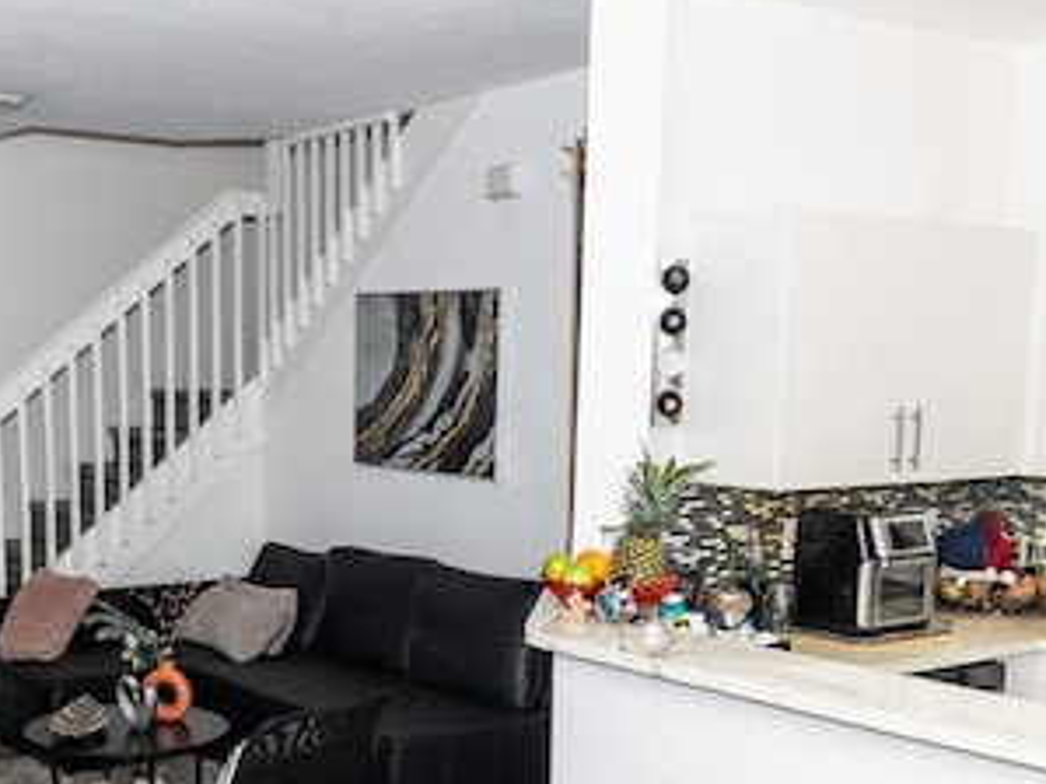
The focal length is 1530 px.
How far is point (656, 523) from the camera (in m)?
3.795
